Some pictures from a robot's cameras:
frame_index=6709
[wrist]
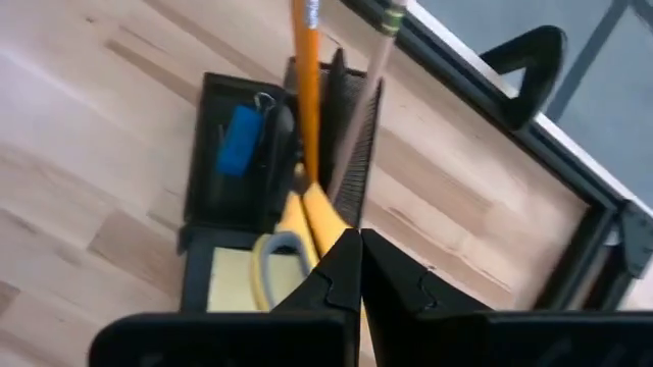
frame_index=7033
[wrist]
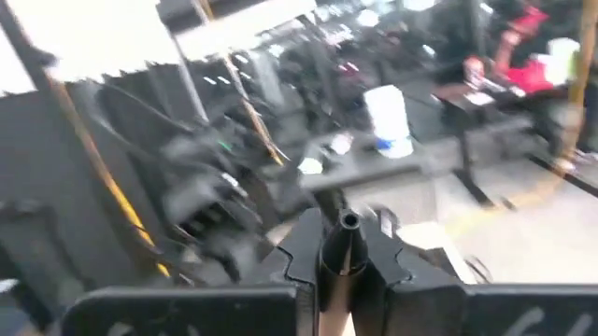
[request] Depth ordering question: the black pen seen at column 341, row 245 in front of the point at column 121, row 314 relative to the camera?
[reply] No.
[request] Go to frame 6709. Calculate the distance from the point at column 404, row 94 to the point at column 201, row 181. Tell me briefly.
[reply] 187 mm or so.
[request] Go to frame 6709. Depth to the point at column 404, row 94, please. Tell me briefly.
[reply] 294 mm, roughly.
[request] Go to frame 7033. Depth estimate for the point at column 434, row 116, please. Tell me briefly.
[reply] 2975 mm or so.
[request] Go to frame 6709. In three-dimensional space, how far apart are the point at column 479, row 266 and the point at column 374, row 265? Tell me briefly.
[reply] About 281 mm.
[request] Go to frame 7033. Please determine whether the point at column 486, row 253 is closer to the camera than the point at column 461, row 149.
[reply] Yes.
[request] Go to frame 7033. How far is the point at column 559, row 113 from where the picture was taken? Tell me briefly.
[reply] I'd say 2511 mm.
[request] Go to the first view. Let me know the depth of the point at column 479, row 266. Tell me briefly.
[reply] The point at column 479, row 266 sits about 321 mm away.
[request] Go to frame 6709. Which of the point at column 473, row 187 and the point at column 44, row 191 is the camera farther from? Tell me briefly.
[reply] I think the point at column 473, row 187.
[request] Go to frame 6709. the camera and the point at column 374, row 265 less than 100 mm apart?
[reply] Yes.
